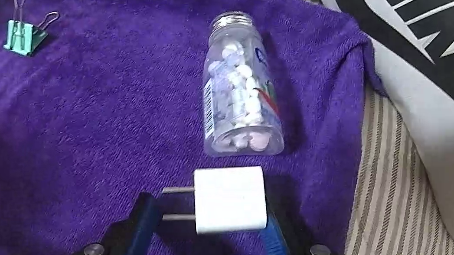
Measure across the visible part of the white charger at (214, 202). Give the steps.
Real size ≈ 2.6 cm
Edge pixels: (213, 169), (216, 232)
Apparent size = √((216 − 213)² + (232 − 169)²) = 63 px
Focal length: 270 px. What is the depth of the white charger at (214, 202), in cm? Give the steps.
Distance from the camera = focal length × real size ÷ apparent size = 270 × 2.6 ÷ 63 = 11.1 cm
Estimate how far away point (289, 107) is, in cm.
14.8
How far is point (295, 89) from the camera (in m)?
0.153
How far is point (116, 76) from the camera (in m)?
0.162
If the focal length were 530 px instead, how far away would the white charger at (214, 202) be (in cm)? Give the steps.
Distance from the camera = focal length × real size ÷ apparent size = 530 × 2.6 ÷ 63 = 21.9 cm
